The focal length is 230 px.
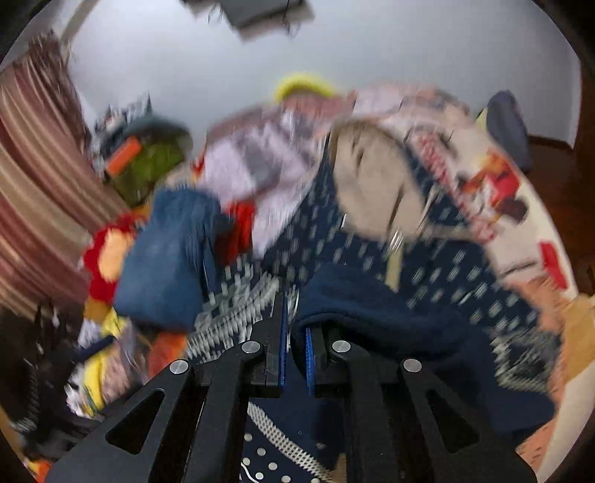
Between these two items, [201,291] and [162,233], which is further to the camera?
[162,233]

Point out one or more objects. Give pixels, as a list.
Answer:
- plain navy sleeve cuff (357, 297)

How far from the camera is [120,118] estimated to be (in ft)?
3.43

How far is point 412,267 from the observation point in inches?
8.46

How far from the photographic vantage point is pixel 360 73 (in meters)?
0.93

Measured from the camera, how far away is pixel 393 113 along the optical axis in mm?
390

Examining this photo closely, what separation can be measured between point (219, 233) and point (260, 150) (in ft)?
0.81

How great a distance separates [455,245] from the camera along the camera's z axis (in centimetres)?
20.6

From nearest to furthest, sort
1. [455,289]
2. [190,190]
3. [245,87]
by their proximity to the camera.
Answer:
1. [455,289]
2. [190,190]
3. [245,87]

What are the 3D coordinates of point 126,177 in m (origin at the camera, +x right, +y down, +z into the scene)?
(-1.086, -0.456, 1.190)

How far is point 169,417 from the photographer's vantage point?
0.04m

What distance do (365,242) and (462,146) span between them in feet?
1.05

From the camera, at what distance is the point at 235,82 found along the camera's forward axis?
3.527 feet

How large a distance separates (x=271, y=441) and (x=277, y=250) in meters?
0.22

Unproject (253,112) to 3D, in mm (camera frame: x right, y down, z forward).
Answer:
(-99, -362, 540)

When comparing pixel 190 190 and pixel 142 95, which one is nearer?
pixel 190 190

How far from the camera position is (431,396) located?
4.8 cm
